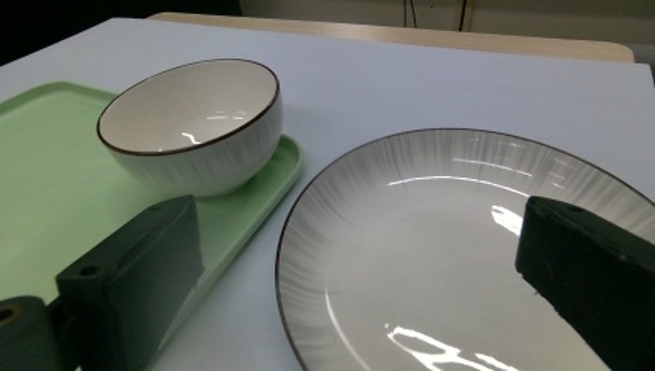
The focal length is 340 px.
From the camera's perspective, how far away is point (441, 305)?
0.538 feet

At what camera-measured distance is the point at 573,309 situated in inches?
2.91

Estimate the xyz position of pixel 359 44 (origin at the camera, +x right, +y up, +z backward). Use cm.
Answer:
(4.0, 17.4, -41.4)

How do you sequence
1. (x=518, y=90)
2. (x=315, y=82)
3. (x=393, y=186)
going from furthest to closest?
(x=315, y=82) > (x=518, y=90) > (x=393, y=186)

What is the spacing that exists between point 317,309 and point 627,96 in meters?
0.312

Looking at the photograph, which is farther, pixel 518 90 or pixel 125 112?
pixel 518 90

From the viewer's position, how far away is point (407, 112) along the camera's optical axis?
298mm

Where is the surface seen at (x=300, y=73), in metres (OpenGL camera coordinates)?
(-0.030, 0.125, -0.375)

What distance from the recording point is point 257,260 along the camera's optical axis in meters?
0.198

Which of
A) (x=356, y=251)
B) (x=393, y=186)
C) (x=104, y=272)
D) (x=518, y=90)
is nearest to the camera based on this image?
(x=104, y=272)

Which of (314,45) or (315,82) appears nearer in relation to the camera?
(315,82)

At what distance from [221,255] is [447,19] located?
1475 millimetres

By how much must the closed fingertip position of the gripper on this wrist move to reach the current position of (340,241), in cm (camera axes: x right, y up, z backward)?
(-0.1, -2.6, -7.9)

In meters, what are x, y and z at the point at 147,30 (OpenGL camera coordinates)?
(-0.292, 0.252, -0.542)

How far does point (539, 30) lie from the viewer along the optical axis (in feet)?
3.988

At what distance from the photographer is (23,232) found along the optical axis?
0.235m

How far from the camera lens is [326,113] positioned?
0.309 meters

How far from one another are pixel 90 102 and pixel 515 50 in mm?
511

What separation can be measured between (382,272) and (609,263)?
12.2cm

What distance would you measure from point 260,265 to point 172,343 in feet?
0.191

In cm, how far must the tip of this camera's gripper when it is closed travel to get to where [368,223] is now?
9.2

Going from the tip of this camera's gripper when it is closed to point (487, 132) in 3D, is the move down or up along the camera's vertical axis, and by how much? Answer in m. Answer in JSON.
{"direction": "up", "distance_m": 0.040}

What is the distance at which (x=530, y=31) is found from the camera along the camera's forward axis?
1.233m

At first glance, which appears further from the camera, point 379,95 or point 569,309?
point 379,95

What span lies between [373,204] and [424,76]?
191 mm

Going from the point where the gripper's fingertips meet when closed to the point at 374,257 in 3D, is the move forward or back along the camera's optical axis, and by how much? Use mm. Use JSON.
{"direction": "forward", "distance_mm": 74}

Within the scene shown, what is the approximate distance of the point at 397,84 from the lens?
333mm
